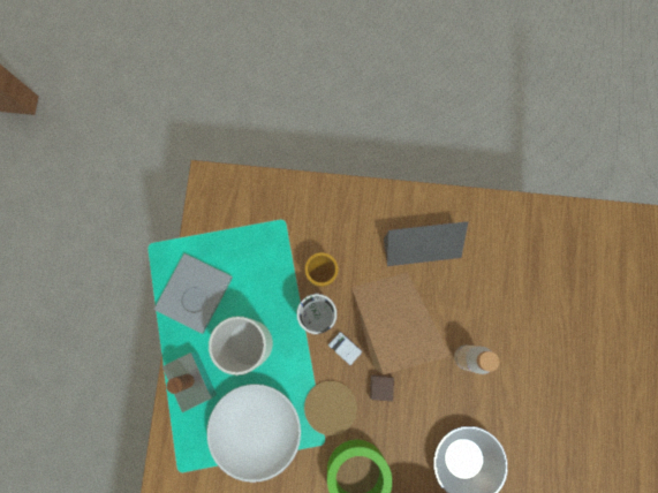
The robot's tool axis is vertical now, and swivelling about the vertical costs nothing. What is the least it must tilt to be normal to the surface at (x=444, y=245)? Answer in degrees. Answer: 49
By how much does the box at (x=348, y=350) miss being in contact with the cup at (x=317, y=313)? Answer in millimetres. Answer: 20
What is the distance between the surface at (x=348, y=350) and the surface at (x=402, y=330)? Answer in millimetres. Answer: 106
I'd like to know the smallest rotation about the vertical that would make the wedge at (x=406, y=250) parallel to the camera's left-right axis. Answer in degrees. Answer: 7
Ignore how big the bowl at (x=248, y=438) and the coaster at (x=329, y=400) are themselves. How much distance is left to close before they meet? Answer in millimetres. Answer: 25
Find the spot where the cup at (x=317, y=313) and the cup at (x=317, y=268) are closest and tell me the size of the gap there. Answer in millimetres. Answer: 18
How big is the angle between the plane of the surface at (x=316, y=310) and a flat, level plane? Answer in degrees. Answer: 1
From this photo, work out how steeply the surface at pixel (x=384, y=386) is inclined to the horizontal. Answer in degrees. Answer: 0
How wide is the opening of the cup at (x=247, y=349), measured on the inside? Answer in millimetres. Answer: 79
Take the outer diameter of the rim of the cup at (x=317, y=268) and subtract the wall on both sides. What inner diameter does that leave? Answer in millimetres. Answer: 46
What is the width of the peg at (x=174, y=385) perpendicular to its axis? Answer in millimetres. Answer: 24
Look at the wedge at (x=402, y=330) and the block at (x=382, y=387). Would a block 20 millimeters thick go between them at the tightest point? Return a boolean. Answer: false
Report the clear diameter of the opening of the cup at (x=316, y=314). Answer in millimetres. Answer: 56
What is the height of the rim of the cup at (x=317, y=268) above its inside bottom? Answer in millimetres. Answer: 63
